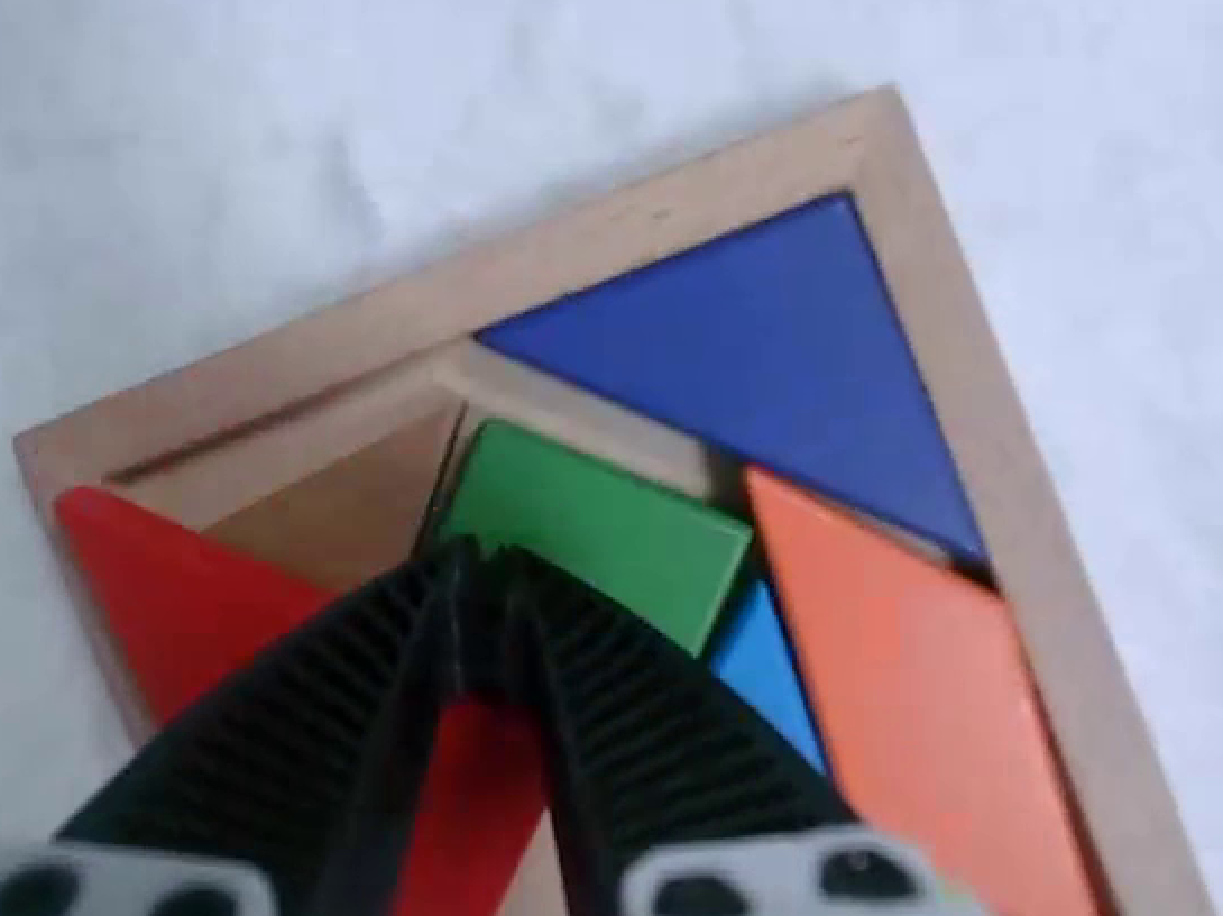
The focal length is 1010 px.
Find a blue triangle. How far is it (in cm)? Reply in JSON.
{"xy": [730, 340], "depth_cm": 12.9}
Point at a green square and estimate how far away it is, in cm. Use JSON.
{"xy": [595, 519], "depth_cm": 13.3}
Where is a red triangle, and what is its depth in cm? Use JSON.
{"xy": [180, 598], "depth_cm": 13.7}
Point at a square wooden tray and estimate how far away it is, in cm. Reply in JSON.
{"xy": [640, 216], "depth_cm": 13.0}
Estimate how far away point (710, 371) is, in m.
0.129
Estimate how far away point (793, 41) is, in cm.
13.3
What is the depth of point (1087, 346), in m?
0.131
